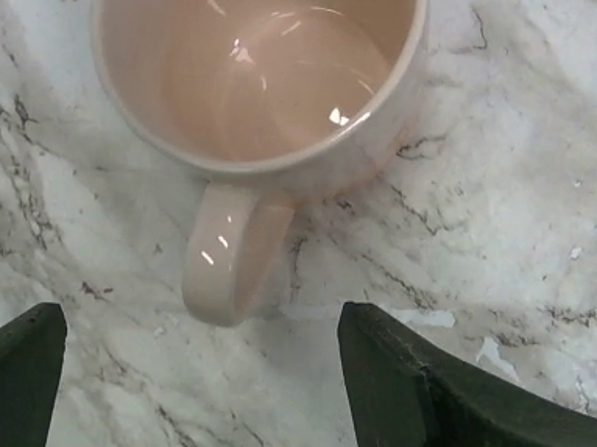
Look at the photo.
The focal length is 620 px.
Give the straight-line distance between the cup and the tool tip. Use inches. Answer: 5.5 inches
